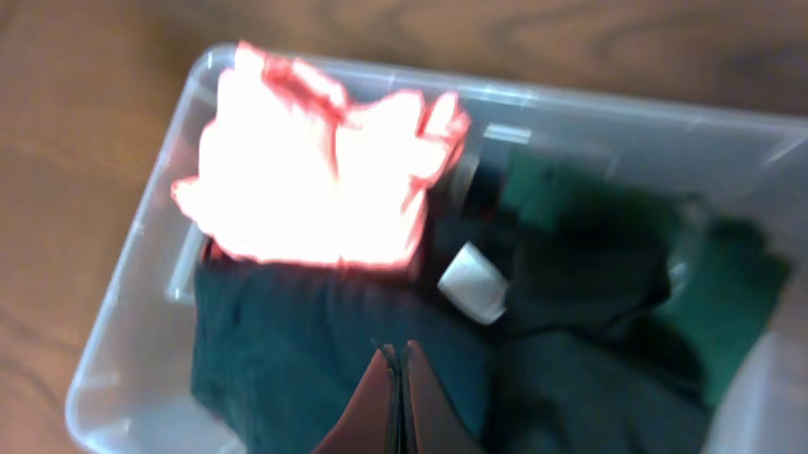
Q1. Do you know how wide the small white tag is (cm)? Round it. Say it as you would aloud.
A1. three centimetres

